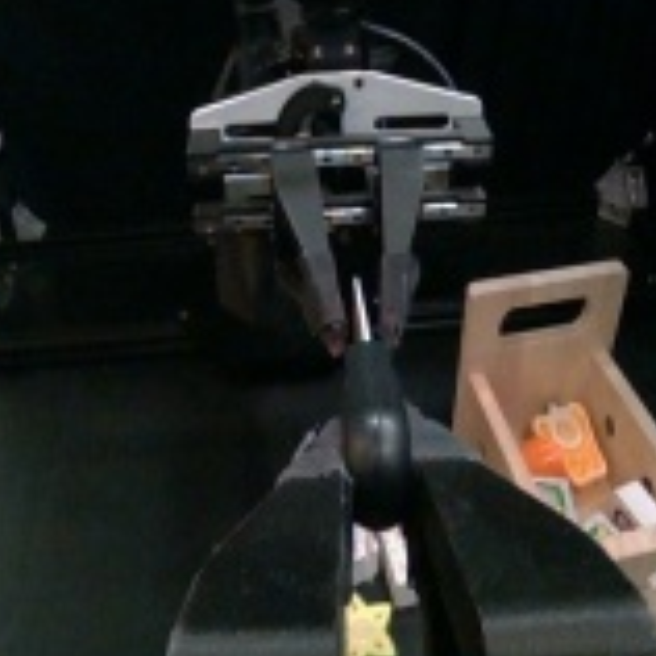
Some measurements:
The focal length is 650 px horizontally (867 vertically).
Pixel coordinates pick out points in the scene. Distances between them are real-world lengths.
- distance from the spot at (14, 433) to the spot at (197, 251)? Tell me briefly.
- Straight-line distance, the spot at (14, 433) to the spot at (197, 251): 10in.
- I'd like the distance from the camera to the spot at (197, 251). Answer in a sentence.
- The z-distance from the camera to the spot at (197, 251) is 30in.
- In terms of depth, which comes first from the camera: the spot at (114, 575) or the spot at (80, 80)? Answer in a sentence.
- Looking at the spot at (114, 575) and the spot at (80, 80), the camera sits closer to the spot at (114, 575).
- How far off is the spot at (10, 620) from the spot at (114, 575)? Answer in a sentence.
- distance from the spot at (114, 575) to the spot at (10, 620) is roughly 3in
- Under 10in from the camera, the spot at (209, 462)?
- Nope
